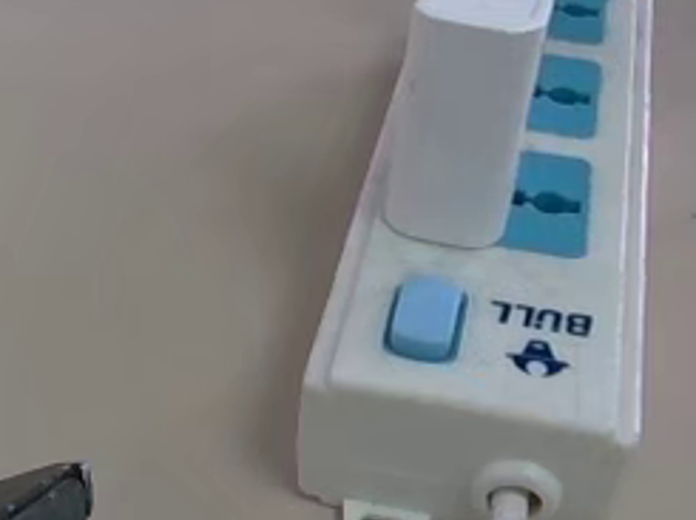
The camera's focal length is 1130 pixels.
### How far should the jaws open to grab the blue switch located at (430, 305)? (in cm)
It measures about 1.3 cm.

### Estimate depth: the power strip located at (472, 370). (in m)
0.192 m, roughly.

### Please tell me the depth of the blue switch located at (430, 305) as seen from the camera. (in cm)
Roughly 19.8 cm.

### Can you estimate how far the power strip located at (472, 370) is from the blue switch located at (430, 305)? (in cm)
Approximately 1.5 cm.

